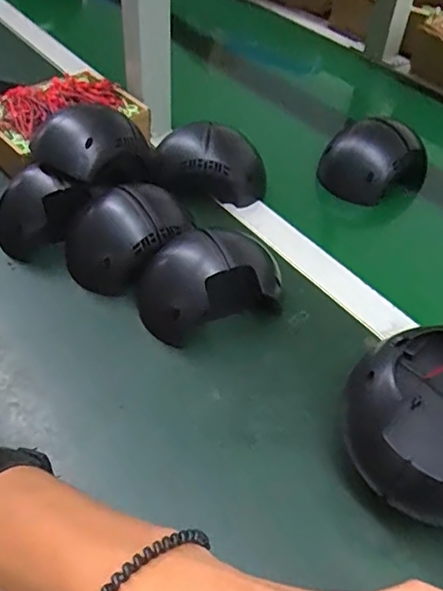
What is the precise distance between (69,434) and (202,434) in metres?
0.100

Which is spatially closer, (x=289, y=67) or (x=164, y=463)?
(x=164, y=463)

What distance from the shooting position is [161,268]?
1.555 feet

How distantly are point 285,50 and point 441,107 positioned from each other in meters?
0.383

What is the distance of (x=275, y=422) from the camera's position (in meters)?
0.436

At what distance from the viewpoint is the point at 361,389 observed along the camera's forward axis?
14.64 inches

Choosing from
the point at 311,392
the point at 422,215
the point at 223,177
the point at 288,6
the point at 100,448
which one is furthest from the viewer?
the point at 288,6

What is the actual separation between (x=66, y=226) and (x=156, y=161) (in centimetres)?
11.4

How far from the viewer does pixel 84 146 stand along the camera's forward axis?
1.647ft

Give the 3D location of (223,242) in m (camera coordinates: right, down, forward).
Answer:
(0.002, -0.046, 0.486)

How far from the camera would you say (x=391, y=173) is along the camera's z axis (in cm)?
62.1

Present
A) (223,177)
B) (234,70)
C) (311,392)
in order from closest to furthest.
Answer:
1. (311,392)
2. (223,177)
3. (234,70)

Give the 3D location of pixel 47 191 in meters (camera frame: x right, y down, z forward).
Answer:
(-0.162, -0.096, 0.512)

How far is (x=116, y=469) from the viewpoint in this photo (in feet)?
1.330

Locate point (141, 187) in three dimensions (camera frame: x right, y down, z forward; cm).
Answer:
(-7.8, -10.5, 54.3)

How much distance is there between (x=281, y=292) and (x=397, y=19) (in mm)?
587

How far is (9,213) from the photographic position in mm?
528

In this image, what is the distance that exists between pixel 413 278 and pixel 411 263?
27mm

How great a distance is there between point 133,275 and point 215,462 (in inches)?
7.02

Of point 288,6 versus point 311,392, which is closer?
point 311,392

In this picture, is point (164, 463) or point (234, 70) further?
point (234, 70)

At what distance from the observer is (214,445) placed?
16.73 inches

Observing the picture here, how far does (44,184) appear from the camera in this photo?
51.1 cm
